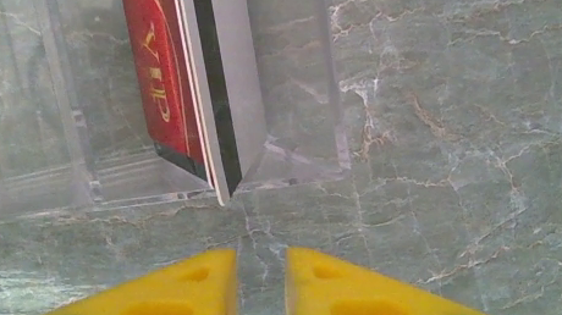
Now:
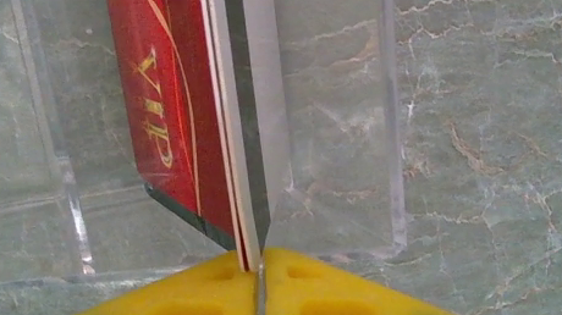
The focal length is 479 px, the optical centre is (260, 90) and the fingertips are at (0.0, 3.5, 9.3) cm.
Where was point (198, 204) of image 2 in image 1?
[187, 147]
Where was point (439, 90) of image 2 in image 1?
[400, 67]
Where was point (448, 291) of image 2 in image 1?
[423, 250]
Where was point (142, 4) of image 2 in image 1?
out of view
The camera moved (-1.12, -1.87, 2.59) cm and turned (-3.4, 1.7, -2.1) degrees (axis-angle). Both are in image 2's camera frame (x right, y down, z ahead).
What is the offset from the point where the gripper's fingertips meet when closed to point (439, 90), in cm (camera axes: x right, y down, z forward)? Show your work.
Match in image 1: (400, 67)
Lens distortion: small
Corrected for the turn = (400, 67) rotated by (3.4, -1.7, 2.1) degrees = (387, 44)
Disparity in x = 387 - 439 = -52 px
Pixels from centre = 387 - 260 = 127 px
Depth = (focal length × move right - pixels from centre × move ahead) / disparity = (479 × (-1.12) - 127 × 2.59) / (-52) = (-536.48 - 328.93) / (-52) = -865.41 / (-52) = 16.6 cm
Right of the camera = (x - centre x) × depth / focal length = (439 - 260) × 16.6 / 479 = 6.2 cm
Down from the camera = (y - centre y) × depth / focal length = (90 - 90) × 16.6 / 479 = 0.0 cm
Offset = (right, down, depth) - fingertips = (6.2, 0.0, 16.6) - (0.0, 3.5, 9.3) = (6.2, -3.5, 7.3) cm
If I closed now, would that point be between the fingertips? no
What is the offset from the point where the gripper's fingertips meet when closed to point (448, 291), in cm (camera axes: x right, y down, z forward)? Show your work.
Match in image 1: (423, 250)
Lens distortion: small
Corrected for the turn = (423, 250) rotated by (3.4, -1.7, 2.1) degrees = (399, 223)
Disparity in y = 223 - 291 = -68 px
Pixels from centre = 223 - 90 = 133 px
Depth = (focal length × move down - pixels from centre × move ahead) / disparity = (479 × (-1.87) - 133 × 2.59) / (-68) = (-895.73 - 344.47) / (-68) = -1240.2 / (-68) = 18.2 cm
Right of the camera = (x - centre x) × depth / focal length = (448 - 260) × 18.2 / 479 = 7.1 cm
Down from the camera = (y - centre y) × depth / focal length = (291 - 90) × 18.2 / 479 = 7.6 cm
Offset = (right, down, depth) - fingertips = (7.1, 7.6, 18.2) - (0.0, 3.5, 9.3) = (7.1, 4.1, 8.9) cm
If I closed now, would that point be between the fingertips? no
